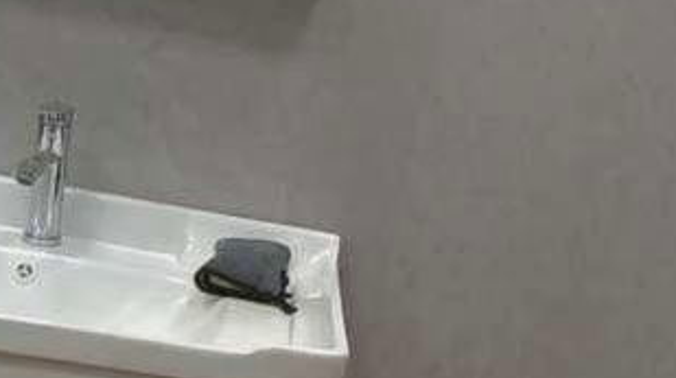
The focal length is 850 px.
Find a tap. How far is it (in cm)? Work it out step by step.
Pixel: (42, 169)
Endpoints: (35, 243), (49, 104)
Size in the image = sqrt((49 - 35)**2 + (243 - 104)**2) = 140 px
Real size ~ 18.7 cm
Depth = focal length * real size / size in the image = 850 * 18.7 / 140 = 113.5 cm
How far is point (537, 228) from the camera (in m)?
1.276
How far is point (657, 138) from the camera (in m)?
1.266
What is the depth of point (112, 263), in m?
1.144
